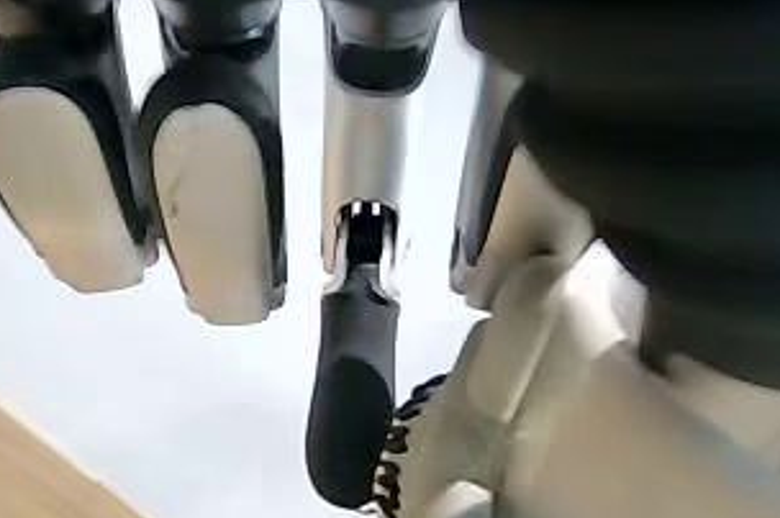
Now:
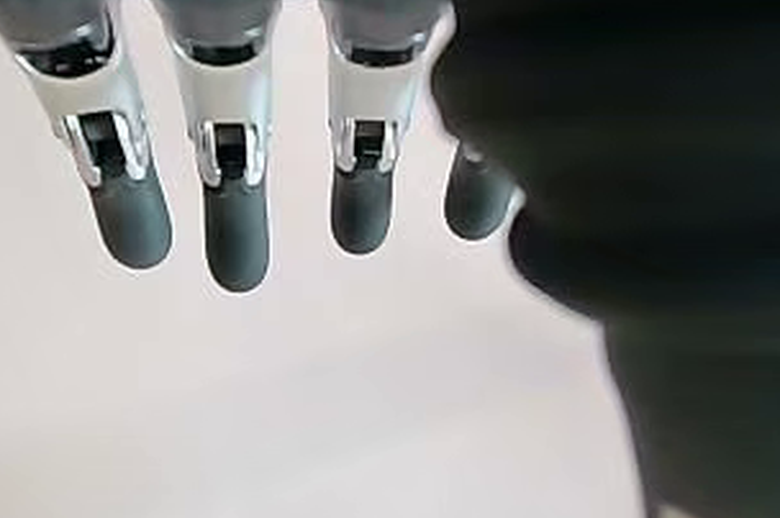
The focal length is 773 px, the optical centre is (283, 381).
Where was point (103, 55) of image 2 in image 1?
on the gripper
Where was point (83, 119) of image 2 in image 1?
on the gripper
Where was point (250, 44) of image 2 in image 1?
on the gripper
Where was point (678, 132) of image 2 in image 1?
on the gripper
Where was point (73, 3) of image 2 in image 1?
on the gripper
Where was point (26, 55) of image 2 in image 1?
on the gripper
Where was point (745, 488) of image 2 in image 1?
on the gripper
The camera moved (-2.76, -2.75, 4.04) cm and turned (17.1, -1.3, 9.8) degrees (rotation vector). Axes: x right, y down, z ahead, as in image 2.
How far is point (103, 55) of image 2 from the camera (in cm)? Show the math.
In image 1: it moves with the camera, so can't triangulate
Depth ~ 10.4 cm
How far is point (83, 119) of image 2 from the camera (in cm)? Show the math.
In image 1: it moves with the camera, so can't triangulate
Depth ~ 11.9 cm
